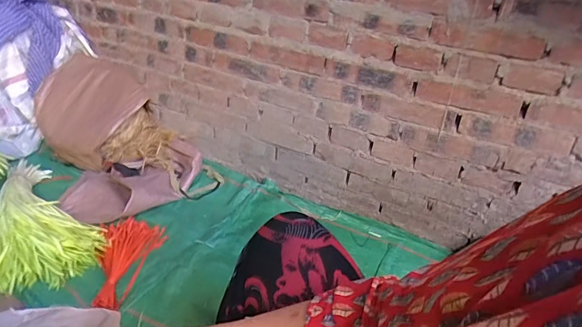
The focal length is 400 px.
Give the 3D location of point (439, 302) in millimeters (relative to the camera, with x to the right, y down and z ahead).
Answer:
(88, 82, 237)

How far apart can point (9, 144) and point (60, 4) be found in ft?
2.030

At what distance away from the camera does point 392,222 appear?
1216 mm

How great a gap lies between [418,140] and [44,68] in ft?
4.459

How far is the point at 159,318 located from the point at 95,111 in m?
0.817

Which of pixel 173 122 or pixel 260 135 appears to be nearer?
pixel 260 135

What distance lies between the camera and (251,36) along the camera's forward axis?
122.3cm

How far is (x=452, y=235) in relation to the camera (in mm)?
1127

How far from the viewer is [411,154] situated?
3.595ft

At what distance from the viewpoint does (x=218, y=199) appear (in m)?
1.359

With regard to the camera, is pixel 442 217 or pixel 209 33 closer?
pixel 442 217

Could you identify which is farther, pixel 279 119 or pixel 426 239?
pixel 279 119

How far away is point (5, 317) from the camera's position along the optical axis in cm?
84.3

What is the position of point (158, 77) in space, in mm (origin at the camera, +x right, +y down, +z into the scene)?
(-499, -324, 1498)

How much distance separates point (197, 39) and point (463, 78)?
860 mm

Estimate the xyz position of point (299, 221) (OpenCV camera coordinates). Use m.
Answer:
(0.011, 0.073, 0.503)

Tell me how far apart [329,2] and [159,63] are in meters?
0.697

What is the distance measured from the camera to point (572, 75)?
0.820 m

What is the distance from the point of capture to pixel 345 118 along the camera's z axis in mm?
1172

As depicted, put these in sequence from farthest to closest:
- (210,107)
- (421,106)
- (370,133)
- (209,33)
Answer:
1. (210,107)
2. (209,33)
3. (370,133)
4. (421,106)

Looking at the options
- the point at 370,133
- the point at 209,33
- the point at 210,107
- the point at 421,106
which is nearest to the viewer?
the point at 421,106

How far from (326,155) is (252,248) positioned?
2.531 ft

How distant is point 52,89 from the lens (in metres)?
1.509
